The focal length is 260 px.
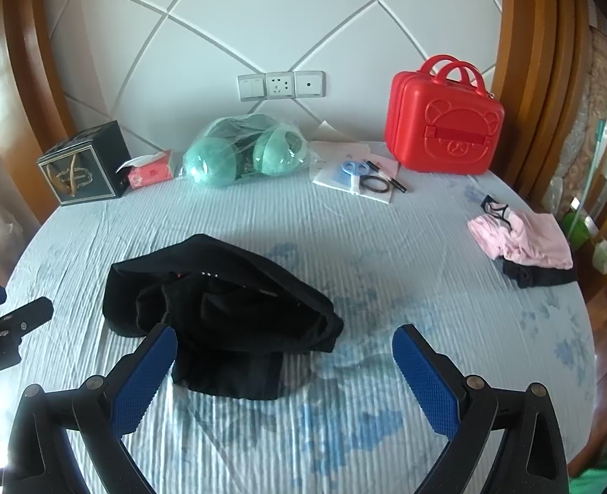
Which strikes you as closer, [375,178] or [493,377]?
[493,377]

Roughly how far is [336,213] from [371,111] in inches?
18.29

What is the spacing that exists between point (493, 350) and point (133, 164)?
2.512 feet

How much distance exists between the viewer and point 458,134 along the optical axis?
0.470 m

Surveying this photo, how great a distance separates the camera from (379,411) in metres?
0.254

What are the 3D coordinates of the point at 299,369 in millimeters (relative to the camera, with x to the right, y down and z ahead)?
(-3, 147, 293)

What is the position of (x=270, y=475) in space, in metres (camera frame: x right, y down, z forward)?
(-0.031, 0.248, 0.204)

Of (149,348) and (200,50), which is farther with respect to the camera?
(200,50)

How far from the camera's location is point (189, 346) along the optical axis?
10.79 inches

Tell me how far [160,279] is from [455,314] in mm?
431

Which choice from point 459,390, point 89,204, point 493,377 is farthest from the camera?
point 89,204

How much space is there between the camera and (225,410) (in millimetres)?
254

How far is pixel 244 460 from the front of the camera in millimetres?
214

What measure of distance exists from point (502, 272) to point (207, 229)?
547 mm

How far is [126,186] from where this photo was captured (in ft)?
1.801

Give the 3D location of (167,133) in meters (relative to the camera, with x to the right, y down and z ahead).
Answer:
(-0.434, -0.371, 0.710)

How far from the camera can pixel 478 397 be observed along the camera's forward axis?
0.059 meters

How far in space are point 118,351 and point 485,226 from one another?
0.639 m

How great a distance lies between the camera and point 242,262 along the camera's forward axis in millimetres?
335

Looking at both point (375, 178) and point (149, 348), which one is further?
point (375, 178)

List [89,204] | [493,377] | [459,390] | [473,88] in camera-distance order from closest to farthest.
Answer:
1. [459,390]
2. [493,377]
3. [473,88]
4. [89,204]

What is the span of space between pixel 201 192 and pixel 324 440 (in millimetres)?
499

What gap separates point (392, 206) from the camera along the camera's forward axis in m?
0.489
